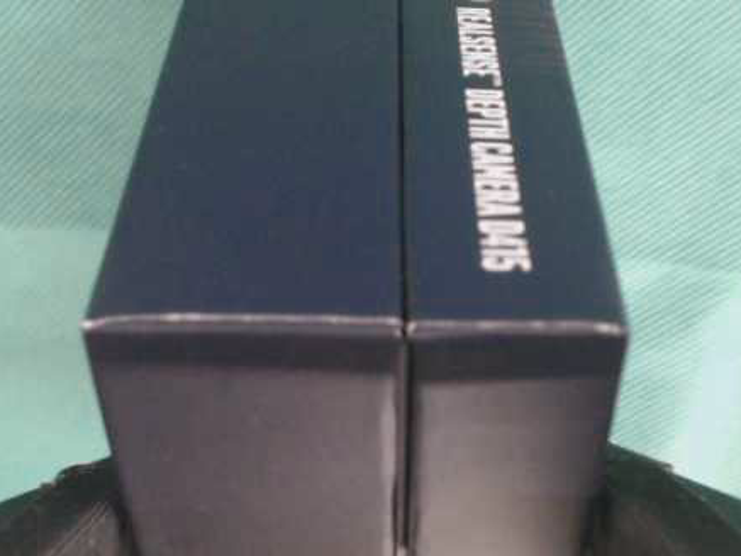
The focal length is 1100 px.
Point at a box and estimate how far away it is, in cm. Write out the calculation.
Location: (351, 390)
Opposite edges: (97, 391), (616, 391)
Size in pixels = 616 - 97 = 519 px
Physical size ≈ 4.8 cm
Distance = focal length · physical size / size in pixels = 1100 · 4.8 / 519 = 10.2 cm
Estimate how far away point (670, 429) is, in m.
0.24
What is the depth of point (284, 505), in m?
0.12
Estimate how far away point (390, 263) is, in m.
0.10
